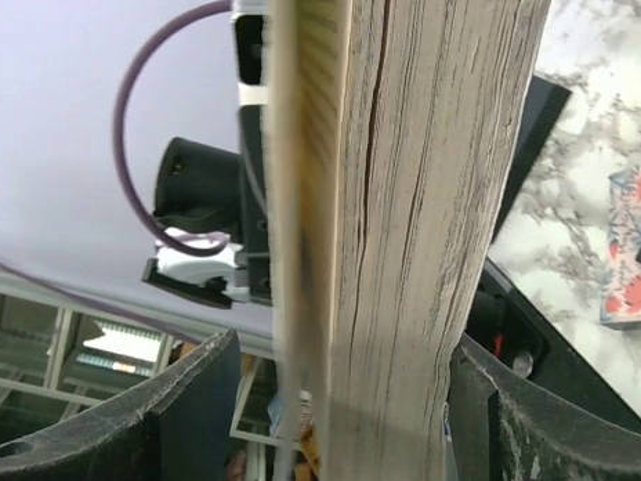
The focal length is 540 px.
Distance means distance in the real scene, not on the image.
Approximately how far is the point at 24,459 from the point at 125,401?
0.03 m

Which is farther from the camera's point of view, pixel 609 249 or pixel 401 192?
pixel 609 249

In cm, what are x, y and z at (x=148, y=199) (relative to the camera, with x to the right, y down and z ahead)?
(-24.7, -5.8, 80.3)

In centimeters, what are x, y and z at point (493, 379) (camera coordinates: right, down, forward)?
(3.2, 2.6, 9.8)

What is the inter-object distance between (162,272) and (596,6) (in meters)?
0.57

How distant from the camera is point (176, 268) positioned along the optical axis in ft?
1.96

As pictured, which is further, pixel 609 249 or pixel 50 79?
pixel 50 79

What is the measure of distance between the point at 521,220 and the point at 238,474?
259.4 centimetres

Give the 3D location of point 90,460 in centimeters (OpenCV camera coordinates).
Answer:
(-2.9, 2.8, 6.8)

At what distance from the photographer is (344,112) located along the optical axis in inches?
4.17

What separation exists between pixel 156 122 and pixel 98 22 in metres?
0.14

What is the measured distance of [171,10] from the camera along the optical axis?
0.73 metres

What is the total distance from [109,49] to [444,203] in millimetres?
740

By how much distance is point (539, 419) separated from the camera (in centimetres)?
7.9

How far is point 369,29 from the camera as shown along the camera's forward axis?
99 mm

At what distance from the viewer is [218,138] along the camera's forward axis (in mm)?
786

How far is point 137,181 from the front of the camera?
79.6 cm

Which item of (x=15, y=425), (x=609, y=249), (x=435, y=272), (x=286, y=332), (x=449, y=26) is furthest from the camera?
(x=15, y=425)

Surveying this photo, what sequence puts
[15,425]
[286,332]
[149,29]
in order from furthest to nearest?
[15,425] → [149,29] → [286,332]

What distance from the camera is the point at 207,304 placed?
26.34 inches

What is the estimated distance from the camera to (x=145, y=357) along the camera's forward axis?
2.75 meters

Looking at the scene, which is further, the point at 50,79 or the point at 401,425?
the point at 50,79

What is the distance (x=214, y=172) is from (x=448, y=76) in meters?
0.27
